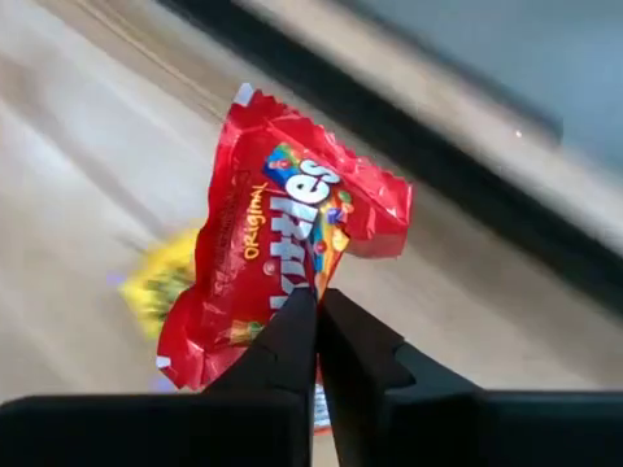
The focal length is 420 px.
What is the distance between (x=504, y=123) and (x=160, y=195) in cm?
16.0

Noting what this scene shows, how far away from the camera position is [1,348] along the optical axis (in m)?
0.217

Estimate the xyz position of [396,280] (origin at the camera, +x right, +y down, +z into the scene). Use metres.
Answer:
(0.036, 0.020, 0.186)

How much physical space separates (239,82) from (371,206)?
0.115 m

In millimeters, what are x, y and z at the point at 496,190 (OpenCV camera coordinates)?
(75, -18, 177)

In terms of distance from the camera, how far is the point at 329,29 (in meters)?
0.190

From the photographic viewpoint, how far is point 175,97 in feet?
0.687

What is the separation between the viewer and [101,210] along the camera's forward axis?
0.697 feet

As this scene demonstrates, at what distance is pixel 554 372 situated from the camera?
6.85 inches

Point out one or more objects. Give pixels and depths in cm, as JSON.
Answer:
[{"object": "red candy packet", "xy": [279, 253], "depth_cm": 11.1}]

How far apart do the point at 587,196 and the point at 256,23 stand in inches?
6.18

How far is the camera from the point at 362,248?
0.427ft

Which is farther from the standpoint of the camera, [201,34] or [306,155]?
[201,34]

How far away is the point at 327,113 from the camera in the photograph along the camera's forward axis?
0.195 m

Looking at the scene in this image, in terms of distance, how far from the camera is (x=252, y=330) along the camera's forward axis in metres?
0.107

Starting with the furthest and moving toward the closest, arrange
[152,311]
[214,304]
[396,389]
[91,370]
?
[91,370] > [152,311] > [214,304] > [396,389]

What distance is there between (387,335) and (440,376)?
16mm

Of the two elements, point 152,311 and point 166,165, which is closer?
point 152,311
